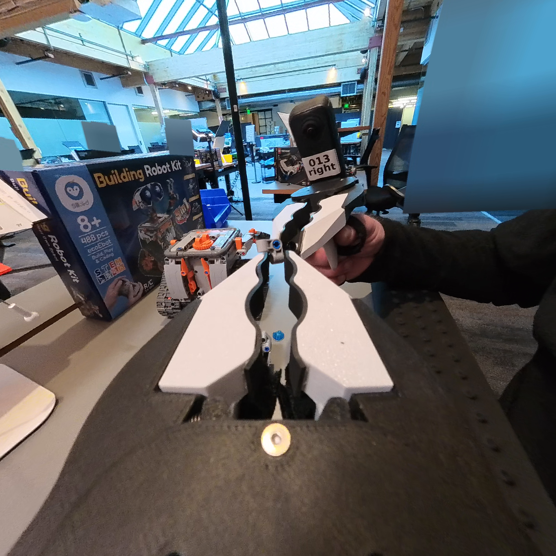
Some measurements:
### Range to pixel x=47, y=504, in centimeters? Round it. Format: JSON
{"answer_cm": 4}

### Depth estimate for pixel x=63, y=334, please. Report lengths in centimeters. Round it. Format: JSON
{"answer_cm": 36}

### Depth-wise, pixel x=413, y=279 or pixel x=387, y=86: which comes first? Format: JSON
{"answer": "pixel x=413, y=279"}

### how far away is pixel x=230, y=67 from the camera in this shot
Report lengths in centimeters. Round it. Format: JSON
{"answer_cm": 131}

### How much extra depth does pixel x=277, y=193 have over pixel x=490, y=518, in centimeters? Round it. Format: JSON
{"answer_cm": 171}

